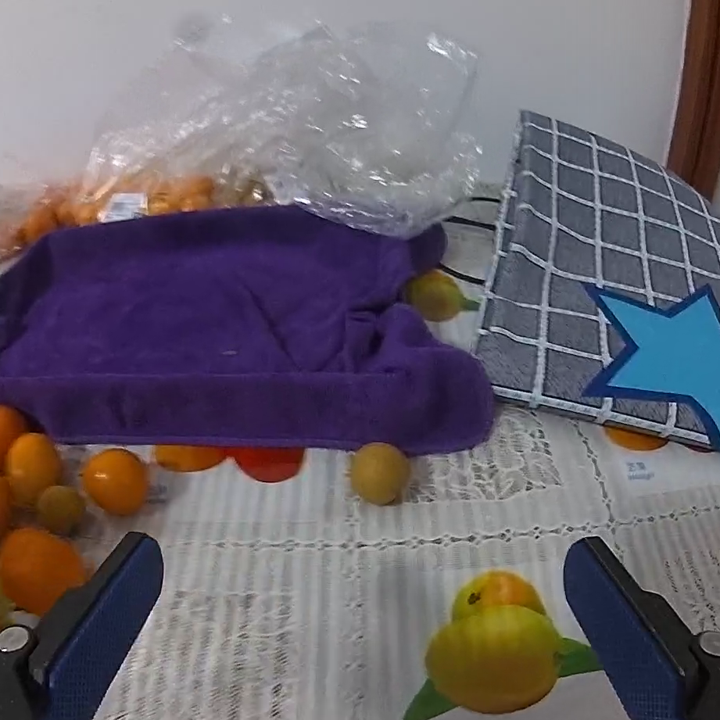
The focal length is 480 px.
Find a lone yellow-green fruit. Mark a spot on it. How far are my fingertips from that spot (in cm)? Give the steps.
Where the fingertips would meet: pixel (366, 535), depth ≈ 12.9 cm
Lone yellow-green fruit: pixel (378, 473), depth ≈ 20.9 cm
Forward = object depth − fingertip depth = 20.9 − 12.9 = 8.0 cm
Right of the fingertips ≈ 0.6 cm
Down from the fingertips ≈ -0.6 cm
Distance = √(forward² + right² + down²) = √(8.0² + 0.6² + (-0.6)²) = 8.0 cm
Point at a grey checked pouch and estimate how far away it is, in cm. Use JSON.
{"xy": [627, 245], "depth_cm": 32.3}
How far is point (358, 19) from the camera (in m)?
0.394
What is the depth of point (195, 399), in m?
0.228
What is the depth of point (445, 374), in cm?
22.9
